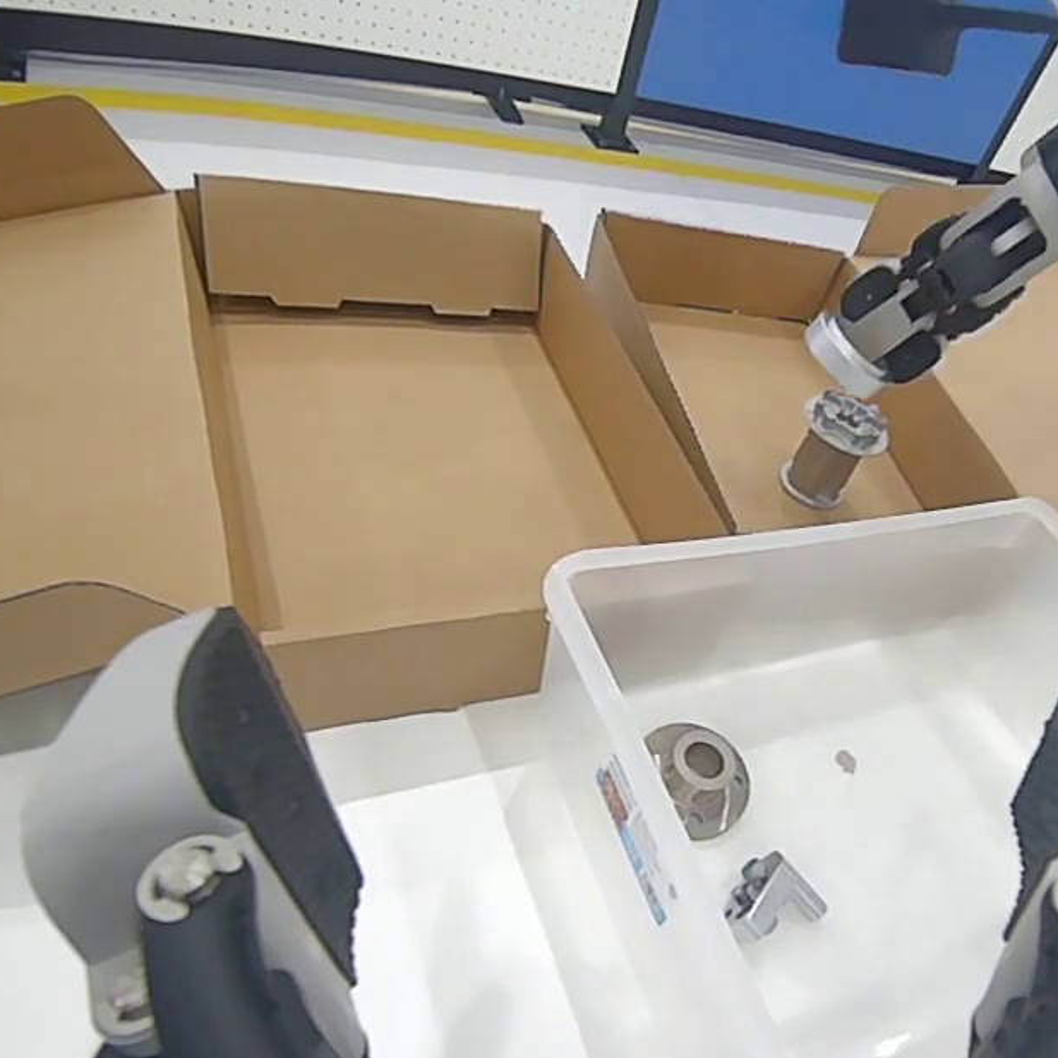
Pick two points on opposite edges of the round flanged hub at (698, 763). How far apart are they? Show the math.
Real size: about 5.2 cm
Edge pixels: (680, 724), (729, 828)
Size in the image = sqrt((729 - 680)^2 + (828 - 724)^2) = 115 px
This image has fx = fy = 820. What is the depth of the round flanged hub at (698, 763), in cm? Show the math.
Distance = focal length * real size / size in the image = 820 * 5.2 / 115 = 37.1 cm
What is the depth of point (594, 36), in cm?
178.4
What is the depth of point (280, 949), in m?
0.09
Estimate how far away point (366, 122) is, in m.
1.72
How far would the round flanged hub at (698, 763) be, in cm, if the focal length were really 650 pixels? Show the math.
Distance = focal length * real size / size in the image = 650 * 5.2 / 115 = 29.4 cm
